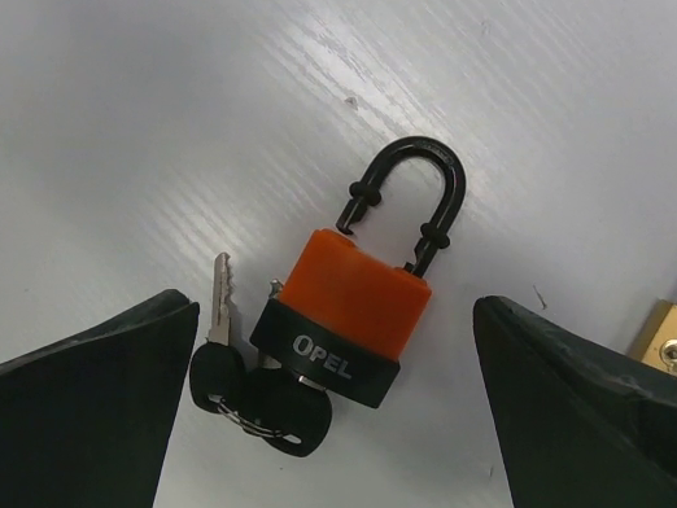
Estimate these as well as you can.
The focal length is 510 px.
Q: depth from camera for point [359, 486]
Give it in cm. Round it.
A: ~18 cm
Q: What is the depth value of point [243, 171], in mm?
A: ~175 mm
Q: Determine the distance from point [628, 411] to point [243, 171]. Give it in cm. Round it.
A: ~14 cm
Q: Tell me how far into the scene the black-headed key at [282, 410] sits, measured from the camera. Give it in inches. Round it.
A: ~7 in
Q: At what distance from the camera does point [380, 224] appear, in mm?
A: ~170 mm
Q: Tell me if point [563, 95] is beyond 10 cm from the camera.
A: Yes
